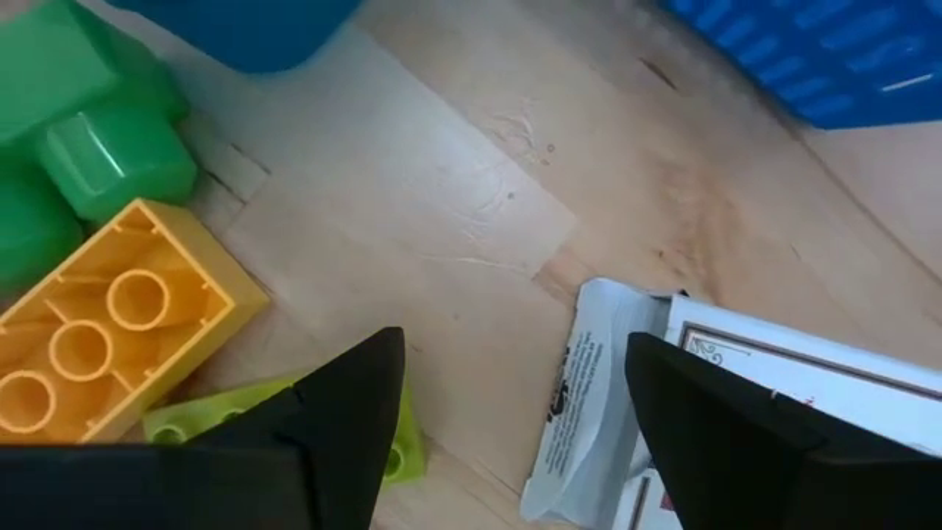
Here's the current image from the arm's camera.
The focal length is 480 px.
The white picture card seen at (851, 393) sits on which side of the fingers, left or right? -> The white picture card seen at (851, 393)? right.
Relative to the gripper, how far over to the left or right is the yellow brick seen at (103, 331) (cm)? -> Roughly 8.9 cm left for the yellow brick seen at (103, 331).
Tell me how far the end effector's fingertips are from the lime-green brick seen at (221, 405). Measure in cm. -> 7.2 cm away.
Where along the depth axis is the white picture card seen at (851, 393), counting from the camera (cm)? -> The depth is 11.1 cm.
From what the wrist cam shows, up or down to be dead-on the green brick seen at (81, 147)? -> Up, in its own frame.
